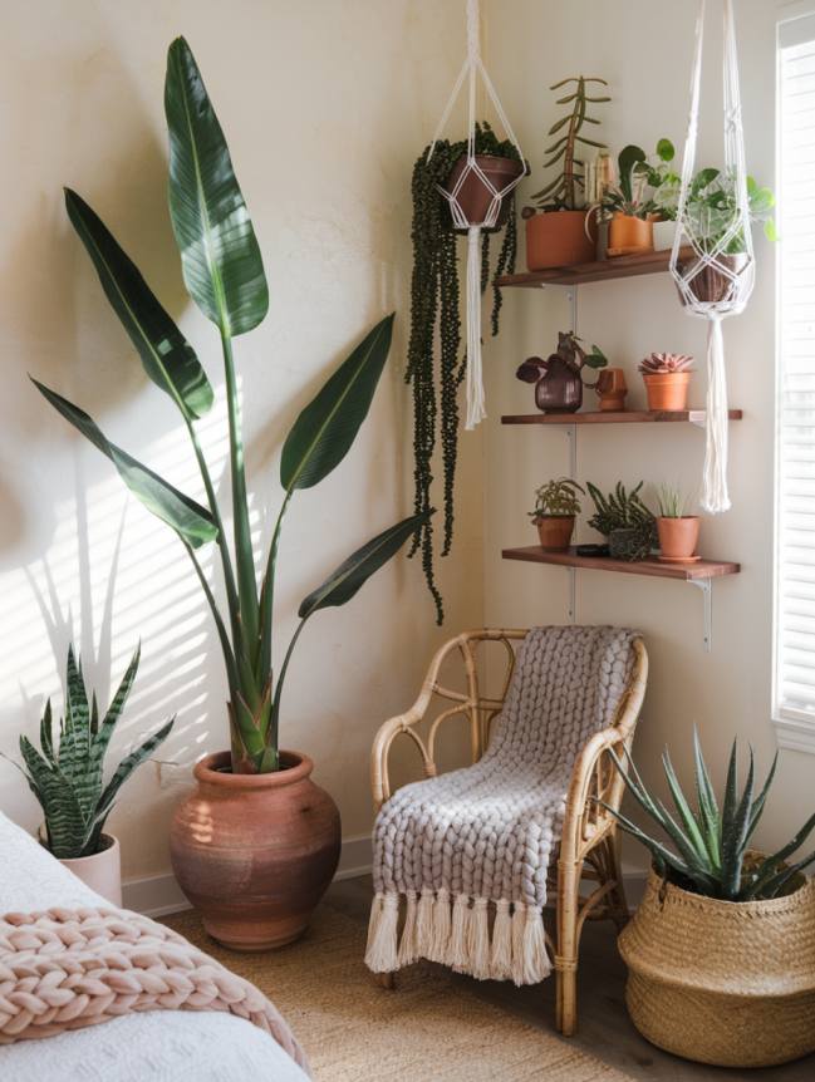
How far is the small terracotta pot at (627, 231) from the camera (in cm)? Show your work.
Edges: (608, 234), (653, 234)
Actual size ~ 11.0 cm
Size in pixels = 653 - 608 = 45 px
Focal length ~ 1210 px
Distance from the camera = focal length * actual size / size in pixels = 1210 * 11.0 / 45 = 295.8 cm
